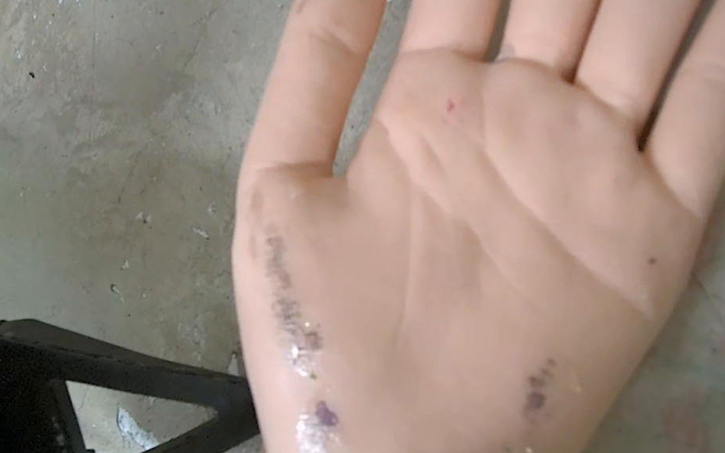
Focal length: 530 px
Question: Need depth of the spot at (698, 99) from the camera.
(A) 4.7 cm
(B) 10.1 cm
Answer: B

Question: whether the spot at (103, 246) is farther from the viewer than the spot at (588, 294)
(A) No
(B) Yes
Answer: B

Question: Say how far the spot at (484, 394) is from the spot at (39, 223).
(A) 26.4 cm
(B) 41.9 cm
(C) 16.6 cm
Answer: A

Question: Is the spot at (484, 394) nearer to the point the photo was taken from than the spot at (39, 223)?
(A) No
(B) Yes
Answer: B

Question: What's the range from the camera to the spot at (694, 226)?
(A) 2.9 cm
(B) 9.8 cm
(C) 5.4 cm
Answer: B

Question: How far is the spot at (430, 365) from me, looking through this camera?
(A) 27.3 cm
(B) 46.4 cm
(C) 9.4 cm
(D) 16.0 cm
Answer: C

